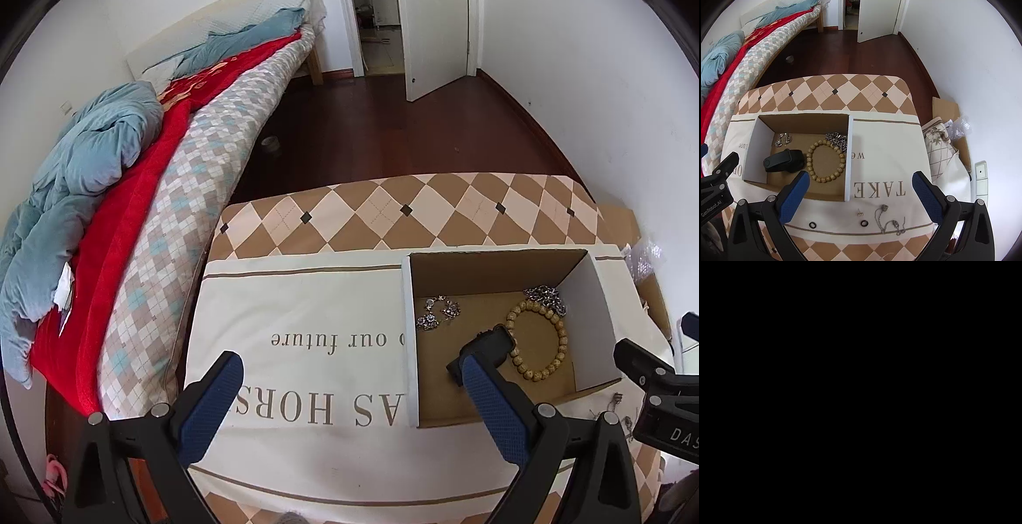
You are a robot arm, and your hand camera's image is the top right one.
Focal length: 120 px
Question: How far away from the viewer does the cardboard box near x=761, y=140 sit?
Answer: About 18.0 cm.

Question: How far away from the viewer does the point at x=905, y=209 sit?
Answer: About 19.2 cm.

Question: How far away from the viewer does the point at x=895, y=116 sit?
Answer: About 26.5 cm.

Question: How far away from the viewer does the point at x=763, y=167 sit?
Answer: About 18.1 cm.

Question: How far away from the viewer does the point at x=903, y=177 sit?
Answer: About 21.6 cm.

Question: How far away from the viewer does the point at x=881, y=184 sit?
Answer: About 20.9 cm.

